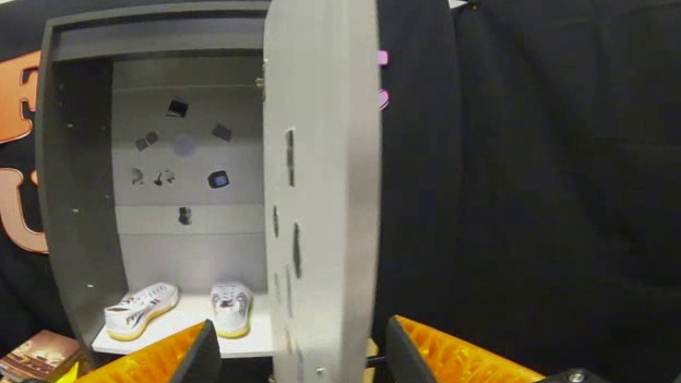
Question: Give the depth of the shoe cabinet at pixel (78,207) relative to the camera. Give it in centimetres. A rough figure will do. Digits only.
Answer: 51

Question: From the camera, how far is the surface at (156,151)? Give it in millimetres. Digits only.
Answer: 691

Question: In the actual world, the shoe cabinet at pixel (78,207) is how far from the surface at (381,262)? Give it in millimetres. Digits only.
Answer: 848

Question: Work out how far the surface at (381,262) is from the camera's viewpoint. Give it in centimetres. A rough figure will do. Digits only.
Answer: 108

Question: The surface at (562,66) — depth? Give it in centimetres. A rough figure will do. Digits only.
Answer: 76

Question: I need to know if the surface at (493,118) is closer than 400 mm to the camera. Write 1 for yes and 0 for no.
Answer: 0

